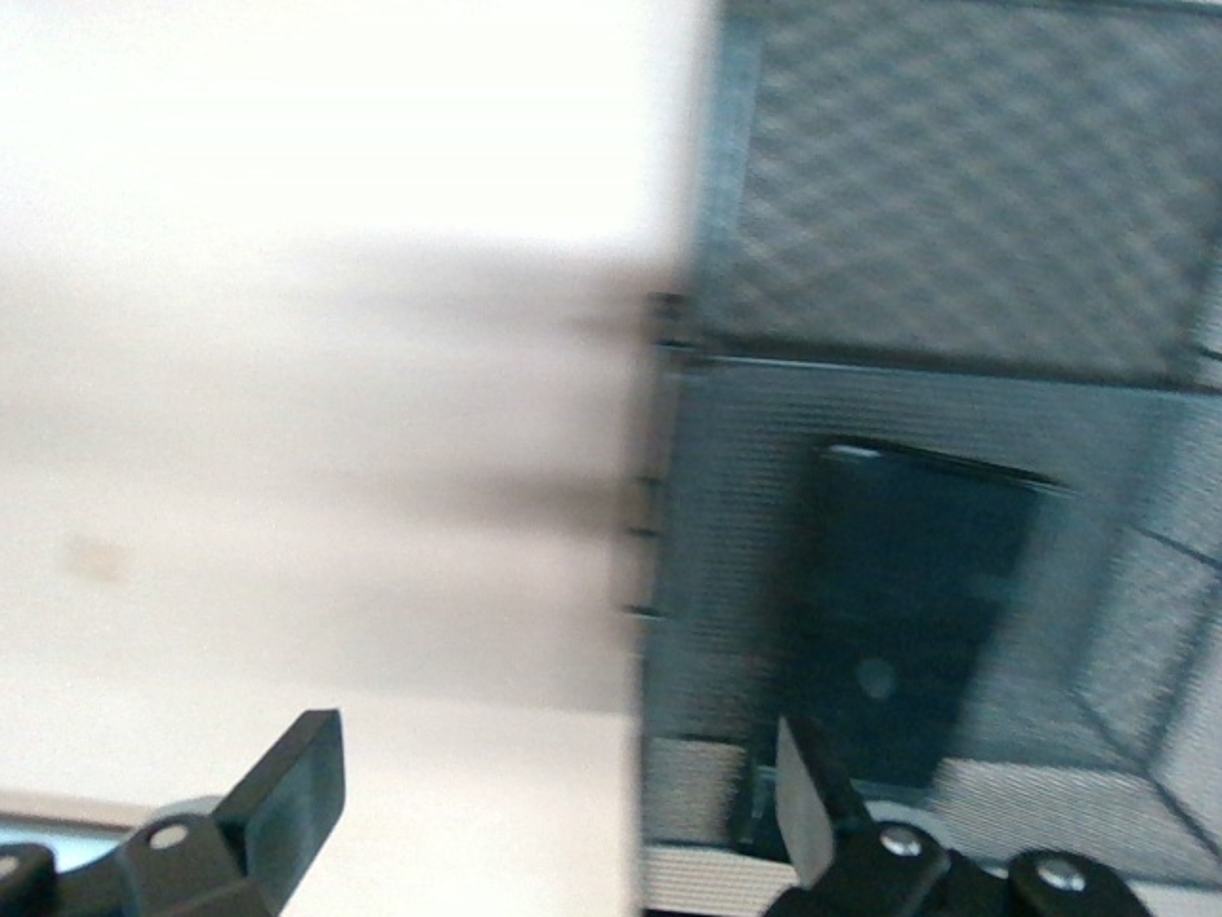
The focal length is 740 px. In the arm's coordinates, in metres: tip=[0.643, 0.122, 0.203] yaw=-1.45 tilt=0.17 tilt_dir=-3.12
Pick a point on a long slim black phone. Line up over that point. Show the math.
Long slim black phone: pixel (907, 614)
Where the gripper would land: (596, 464)
Gap right in the image ~ 0.116 m
Gap up in the image ~ -0.026 m
Image right, in the arm's axes = (cos(yaw), sin(yaw)) = (cos(-1.45), sin(-1.45)) = (0.121, -0.993)
Image up, in the arm's axes = (-sin(yaw), cos(yaw)) = (0.993, 0.121)
Move = gap right * image right + gap up * image up = 0.116 * (0.121, -0.993) + (-0.026) * (0.993, 0.121) = (-0.012, -0.118) m
Goal = tip + move = (0.643, 0.122) + (-0.012, -0.118) = (0.631, 0.004) m
Distance to move = sqrt((-0.012)**2 + (-0.118)**2) = 0.119 m
Lined up before the move (within 0.02 m)? 0.119 >= 0.02, so no
